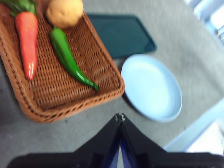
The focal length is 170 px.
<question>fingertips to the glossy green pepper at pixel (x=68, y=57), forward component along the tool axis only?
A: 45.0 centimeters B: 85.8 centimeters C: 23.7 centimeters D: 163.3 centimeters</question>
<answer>C</answer>
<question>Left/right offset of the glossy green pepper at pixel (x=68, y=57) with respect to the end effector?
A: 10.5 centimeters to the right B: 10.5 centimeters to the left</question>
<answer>B</answer>
